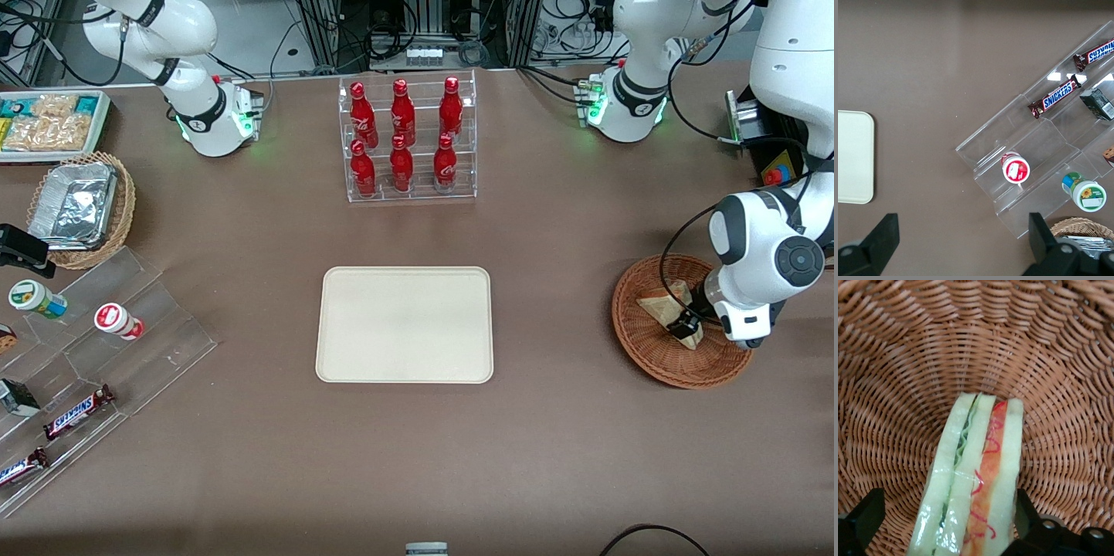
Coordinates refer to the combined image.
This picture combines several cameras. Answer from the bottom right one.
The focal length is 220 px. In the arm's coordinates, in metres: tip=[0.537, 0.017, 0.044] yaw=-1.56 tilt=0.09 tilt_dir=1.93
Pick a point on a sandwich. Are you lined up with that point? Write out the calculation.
Sandwich: pixel (977, 481)
Going straight down, the gripper lands at: (950, 492)
Gap right in the picture ≈ 0.021 m
Gap up in the picture ≈ 0.026 m
Picture right, in the arm's axes = (cos(yaw), sin(yaw)) = (cos(-1.56), sin(-1.56)) = (0.011, -1.000)
Picture up, in the arm's axes = (-sin(yaw), cos(yaw)) = (1.000, 0.011)
Move = gap right × picture right + gap up × picture up = 0.021 × (0.011, -1.000) + 0.026 × (1.000, 0.011) = (0.026, -0.021) m
New position = tip + move = (0.537, 0.017) + (0.026, -0.021) = (0.563, -0.004) m
Distance to move = √(0.026² + (-0.021)²) = 0.033 m
Lined up (within 0.02 m)? 0.033 ≥ 0.02, so no
